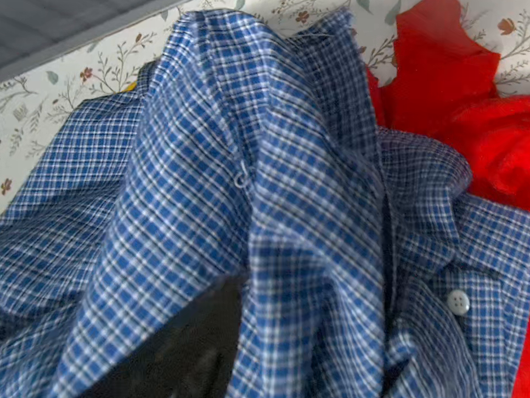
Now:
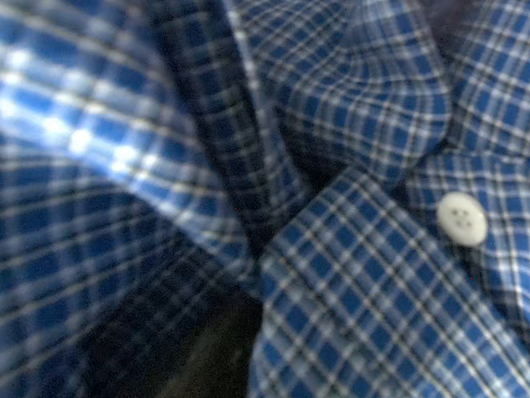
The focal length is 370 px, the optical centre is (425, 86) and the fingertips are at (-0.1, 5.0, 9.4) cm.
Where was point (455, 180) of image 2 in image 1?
[458, 283]
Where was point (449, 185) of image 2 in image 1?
[455, 286]
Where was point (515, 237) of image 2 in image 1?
[480, 310]
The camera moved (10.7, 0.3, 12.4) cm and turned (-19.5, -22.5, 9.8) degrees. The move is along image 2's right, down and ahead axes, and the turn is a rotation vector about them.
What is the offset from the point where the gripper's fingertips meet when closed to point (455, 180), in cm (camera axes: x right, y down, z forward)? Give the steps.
In image 1: (458, 283)
Lens distortion: small
With the camera's turn undone = (458, 283) rotated by (19.5, 22.5, -9.8) degrees = (630, 135)
Parallax in x = 630 - 455 = 175 px
Pixels from centre = 630 - 425 = 205 px
Depth = (focal length * move right - pixels from centre * move ahead) / parallax = (370 * 10.7 - 205 * 12.4) / 175 = (3959 - 2542) / 175 = 1417 / 175 = 8.1 cm
Right of the camera ≈ 0.7 cm
Down from the camera ≈ 1.9 cm
Offset = (right, down, depth) - fingertips = (0.7, 1.9, 8.1) - (-0.1, 5.0, 9.4) = (0.8, -3.1, -1.3) cm
Between the fingers? no
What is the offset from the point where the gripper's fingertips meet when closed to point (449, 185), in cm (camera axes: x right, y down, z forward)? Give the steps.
In image 1: (455, 286)
Lens distortion: small
With the camera's turn undone = (455, 286) rotated by (19.5, 22.5, -9.8) degrees = (627, 137)
Parallax in x = 627 - 449 = 178 px
Pixels from centre = 627 - 425 = 202 px
Depth = (focal length * move right - pixels from centre * move ahead) / parallax = (370 * 10.7 - 202 * 12.4) / 178 = (3959 - 2504.8) / 178 = 1454.2 / 178 = 8.2 cm
Right of the camera = (x - centre x) * depth / focal length = (449 - 425) * 8.2 / 370 = 0.5 cm
Down from the camera = (y - centre y) * depth / focal length = (185 - 86) * 8.2 / 370 = 2.2 cm
Offset = (right, down, depth) - fingertips = (0.5, 2.2, 8.2) - (-0.1, 5.0, 9.4) = (0.6, -2.8, -1.2) cm
Between the fingers? no
